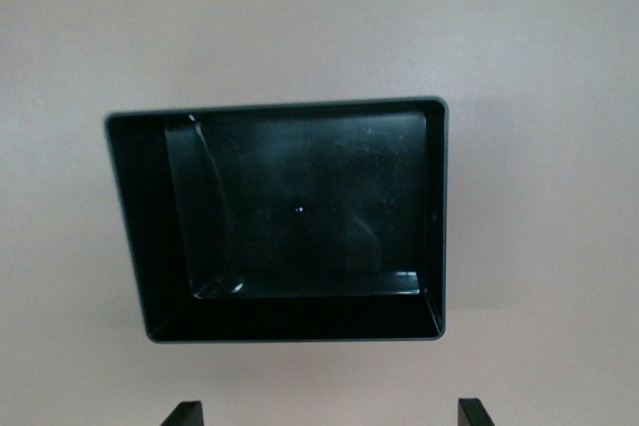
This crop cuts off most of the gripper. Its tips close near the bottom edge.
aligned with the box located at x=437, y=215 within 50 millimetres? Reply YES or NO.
NO

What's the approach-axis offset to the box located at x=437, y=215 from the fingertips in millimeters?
~292 millimetres

